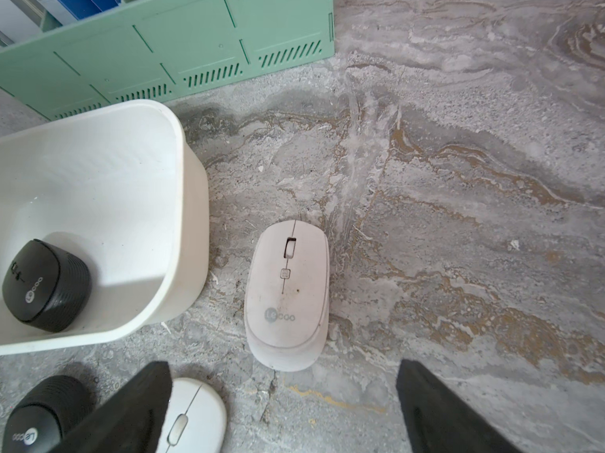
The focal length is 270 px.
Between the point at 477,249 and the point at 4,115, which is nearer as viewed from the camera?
the point at 477,249

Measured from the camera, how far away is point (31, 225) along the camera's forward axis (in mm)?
266

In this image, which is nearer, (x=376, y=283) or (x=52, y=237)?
(x=376, y=283)

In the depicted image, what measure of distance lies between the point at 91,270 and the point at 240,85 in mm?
227

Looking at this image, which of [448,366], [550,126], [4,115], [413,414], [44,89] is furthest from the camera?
[4,115]

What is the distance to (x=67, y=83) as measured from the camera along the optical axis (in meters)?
0.249

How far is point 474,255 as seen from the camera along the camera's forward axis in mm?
196

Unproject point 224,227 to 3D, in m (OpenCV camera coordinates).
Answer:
(-0.071, 0.000, 0.233)

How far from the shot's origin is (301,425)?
0.604 feet

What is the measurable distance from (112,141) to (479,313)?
32.3 centimetres

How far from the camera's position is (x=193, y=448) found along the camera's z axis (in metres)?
0.186

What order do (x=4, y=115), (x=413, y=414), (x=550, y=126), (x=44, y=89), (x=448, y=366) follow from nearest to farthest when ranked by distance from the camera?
(x=413, y=414)
(x=448, y=366)
(x=550, y=126)
(x=44, y=89)
(x=4, y=115)

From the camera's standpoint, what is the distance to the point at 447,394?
76 millimetres

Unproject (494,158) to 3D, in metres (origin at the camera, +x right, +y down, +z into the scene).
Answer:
(0.146, -0.049, 0.212)

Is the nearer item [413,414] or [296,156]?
[413,414]

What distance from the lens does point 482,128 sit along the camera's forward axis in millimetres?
220

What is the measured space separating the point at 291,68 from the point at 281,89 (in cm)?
2.5

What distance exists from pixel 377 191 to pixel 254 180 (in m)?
0.108

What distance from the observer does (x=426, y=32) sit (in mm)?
253

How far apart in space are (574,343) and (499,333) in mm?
39

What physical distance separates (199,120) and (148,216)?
0.342ft

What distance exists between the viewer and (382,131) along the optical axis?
0.765 ft

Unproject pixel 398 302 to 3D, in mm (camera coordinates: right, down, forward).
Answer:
(68, 51, 196)
